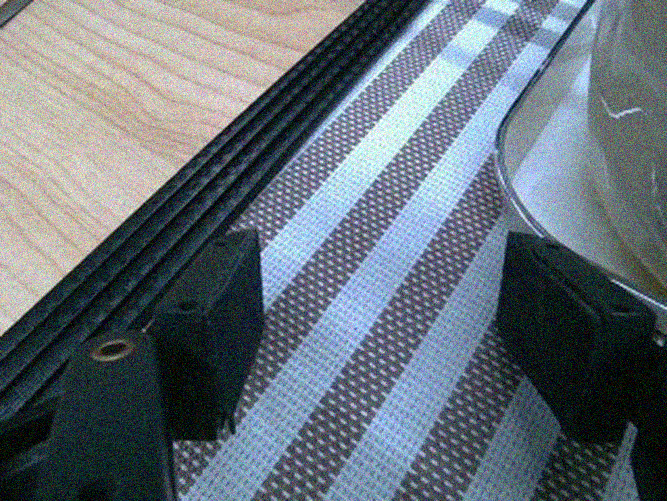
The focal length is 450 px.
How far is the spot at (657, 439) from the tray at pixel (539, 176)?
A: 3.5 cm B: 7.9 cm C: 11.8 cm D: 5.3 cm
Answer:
B
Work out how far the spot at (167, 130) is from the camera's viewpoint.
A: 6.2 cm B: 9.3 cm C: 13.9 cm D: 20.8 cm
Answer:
C
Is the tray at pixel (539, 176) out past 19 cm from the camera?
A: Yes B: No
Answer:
B
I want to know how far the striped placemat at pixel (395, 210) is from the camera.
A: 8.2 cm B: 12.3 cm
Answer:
B
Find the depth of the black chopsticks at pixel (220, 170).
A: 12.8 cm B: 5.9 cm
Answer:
A
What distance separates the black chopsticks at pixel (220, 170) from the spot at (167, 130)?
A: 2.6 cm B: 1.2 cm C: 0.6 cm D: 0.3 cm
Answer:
A
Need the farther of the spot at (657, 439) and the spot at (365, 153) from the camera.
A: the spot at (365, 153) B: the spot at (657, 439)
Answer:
A
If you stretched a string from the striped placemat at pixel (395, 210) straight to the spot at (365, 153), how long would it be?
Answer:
2.1 cm.
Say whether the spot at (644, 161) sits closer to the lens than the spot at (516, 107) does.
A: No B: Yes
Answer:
B
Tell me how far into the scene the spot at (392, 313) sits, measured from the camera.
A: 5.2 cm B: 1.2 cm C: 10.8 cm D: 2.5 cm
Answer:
C
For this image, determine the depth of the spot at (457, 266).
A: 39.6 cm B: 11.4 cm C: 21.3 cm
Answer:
B
